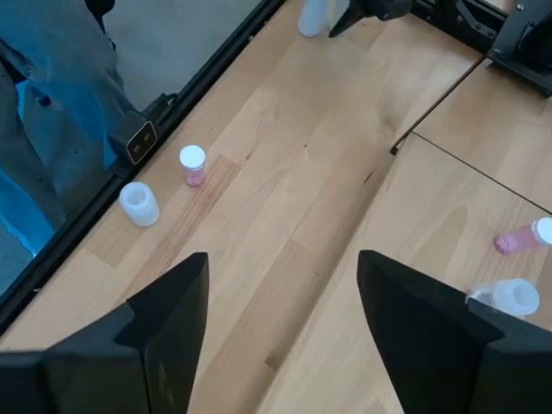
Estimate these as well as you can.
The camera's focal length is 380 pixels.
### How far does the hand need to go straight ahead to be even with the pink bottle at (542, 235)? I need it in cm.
22.7 centimetres

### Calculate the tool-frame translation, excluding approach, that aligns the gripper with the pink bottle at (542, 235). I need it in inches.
10.5 inches to the right; 3.7 inches down

